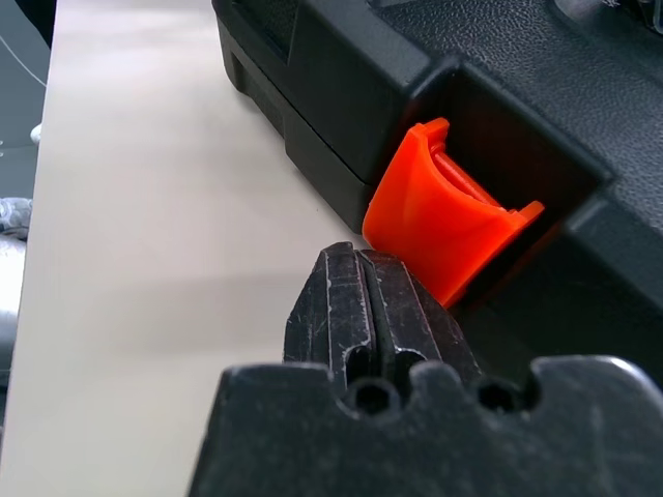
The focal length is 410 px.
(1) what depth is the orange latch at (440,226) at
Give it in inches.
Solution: Estimated at 3.0 inches.
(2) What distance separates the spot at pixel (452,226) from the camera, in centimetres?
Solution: It's 7.5 centimetres away.
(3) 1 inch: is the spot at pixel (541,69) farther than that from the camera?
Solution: yes
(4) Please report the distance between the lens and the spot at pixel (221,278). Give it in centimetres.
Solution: 10.7 centimetres.
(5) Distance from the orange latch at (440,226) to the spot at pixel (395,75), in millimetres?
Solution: The distance is about 29 millimetres.
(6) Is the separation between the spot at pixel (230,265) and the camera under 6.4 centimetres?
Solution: no
